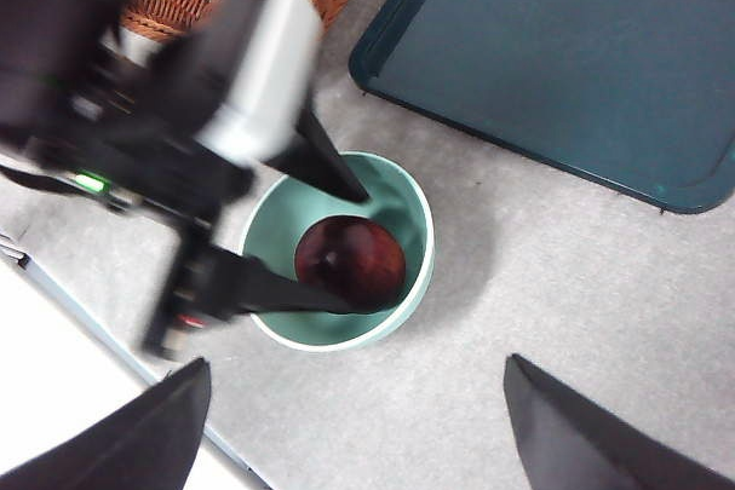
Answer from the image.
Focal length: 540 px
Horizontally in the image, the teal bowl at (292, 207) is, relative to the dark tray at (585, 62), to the left.
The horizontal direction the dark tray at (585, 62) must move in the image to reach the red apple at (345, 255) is left.
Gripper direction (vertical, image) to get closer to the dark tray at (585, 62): up.
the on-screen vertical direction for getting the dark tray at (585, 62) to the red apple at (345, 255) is down
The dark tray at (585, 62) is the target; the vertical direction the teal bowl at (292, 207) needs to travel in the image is up.
